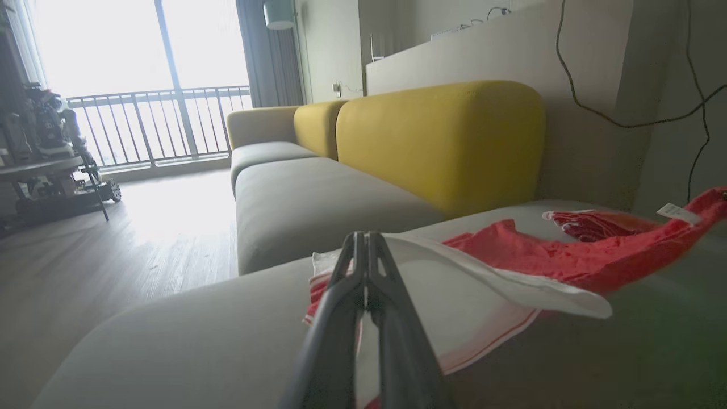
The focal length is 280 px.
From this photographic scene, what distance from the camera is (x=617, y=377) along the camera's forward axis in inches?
9.92

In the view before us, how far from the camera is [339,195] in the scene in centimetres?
88.0

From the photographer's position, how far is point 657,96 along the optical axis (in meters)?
0.68

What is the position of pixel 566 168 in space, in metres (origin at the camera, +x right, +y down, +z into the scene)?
(0.603, -0.082, 0.807)

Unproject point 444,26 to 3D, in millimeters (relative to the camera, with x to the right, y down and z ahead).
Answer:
(443, -919, 1482)

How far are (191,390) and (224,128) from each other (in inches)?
147.26

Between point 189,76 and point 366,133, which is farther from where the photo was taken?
point 189,76

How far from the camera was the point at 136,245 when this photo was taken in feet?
4.96

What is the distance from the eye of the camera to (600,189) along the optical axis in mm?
741

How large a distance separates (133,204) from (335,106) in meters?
1.88

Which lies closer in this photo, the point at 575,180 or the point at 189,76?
the point at 575,180

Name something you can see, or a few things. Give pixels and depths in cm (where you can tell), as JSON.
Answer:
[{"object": "sleeve", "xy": [455, 284]}, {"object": "yellow backrest", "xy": [438, 141], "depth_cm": 84.9}]

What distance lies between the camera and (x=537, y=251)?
0.40 metres

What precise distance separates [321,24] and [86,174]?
8.012 feet

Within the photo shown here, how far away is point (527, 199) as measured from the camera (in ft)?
2.83

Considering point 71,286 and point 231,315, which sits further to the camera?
point 71,286

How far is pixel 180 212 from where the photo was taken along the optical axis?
196.8 cm

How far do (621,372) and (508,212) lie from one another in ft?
1.36
